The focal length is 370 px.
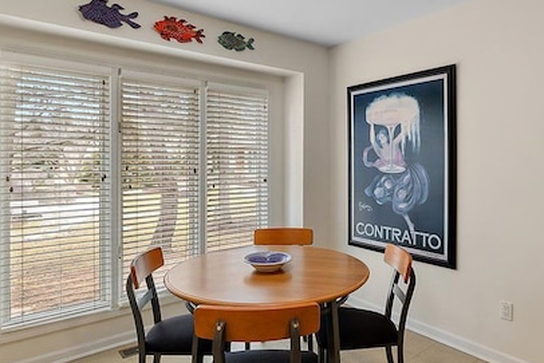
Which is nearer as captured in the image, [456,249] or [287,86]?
[456,249]

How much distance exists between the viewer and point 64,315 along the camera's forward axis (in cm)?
283

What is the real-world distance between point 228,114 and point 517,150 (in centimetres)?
239

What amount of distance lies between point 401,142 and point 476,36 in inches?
37.7

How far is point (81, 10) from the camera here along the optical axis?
2542 millimetres

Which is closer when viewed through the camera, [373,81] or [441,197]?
[441,197]

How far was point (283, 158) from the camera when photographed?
387cm

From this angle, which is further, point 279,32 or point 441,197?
point 279,32

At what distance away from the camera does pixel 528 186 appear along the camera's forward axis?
2.25 metres

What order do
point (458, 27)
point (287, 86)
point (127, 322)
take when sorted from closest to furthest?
point (458, 27) → point (127, 322) → point (287, 86)

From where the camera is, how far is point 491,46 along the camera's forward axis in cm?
240

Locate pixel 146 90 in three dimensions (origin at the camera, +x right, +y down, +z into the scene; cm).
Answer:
(-97, -73, 309)

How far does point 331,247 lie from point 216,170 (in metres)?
1.38

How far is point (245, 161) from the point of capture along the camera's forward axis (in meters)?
3.65

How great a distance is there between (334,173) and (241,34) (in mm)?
1564

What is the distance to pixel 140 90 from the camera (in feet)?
10.0

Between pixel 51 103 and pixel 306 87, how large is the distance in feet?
6.75

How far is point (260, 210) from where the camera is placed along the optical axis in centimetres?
378

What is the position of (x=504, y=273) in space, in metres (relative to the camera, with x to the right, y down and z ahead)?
(1.58, 0.63, 2.40)

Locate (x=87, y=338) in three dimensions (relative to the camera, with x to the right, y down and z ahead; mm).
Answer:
(-1297, 1119, 2906)

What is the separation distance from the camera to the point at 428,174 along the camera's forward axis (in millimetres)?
2831

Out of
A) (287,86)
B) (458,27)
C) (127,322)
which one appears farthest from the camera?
(287,86)

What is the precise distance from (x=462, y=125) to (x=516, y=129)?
0.38 metres
